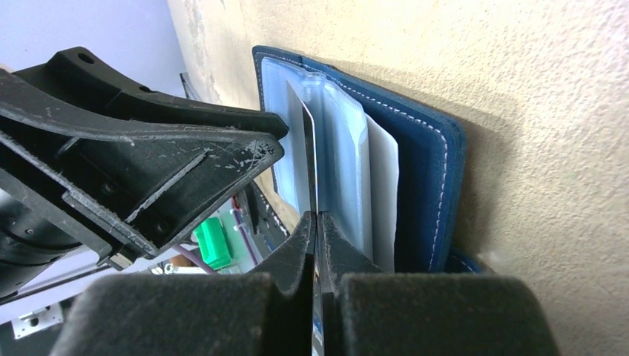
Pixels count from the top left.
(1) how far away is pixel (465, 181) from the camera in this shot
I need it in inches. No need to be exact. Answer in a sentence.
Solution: From the lens, pixel (465, 181) is about 4 inches away.
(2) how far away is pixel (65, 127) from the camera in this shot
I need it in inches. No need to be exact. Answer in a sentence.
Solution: From the lens, pixel (65, 127) is about 5 inches away.
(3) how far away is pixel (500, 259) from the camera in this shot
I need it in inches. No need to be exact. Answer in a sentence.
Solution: From the lens, pixel (500, 259) is about 3 inches away.
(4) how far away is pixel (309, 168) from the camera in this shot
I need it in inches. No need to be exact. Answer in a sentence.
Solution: From the lens, pixel (309, 168) is about 6 inches away.
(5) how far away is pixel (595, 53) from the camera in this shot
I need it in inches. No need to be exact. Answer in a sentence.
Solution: From the lens, pixel (595, 53) is about 2 inches away.
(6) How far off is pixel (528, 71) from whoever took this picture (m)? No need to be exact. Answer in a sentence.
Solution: Relative to the camera, pixel (528, 71) sits at a depth of 0.07 metres.
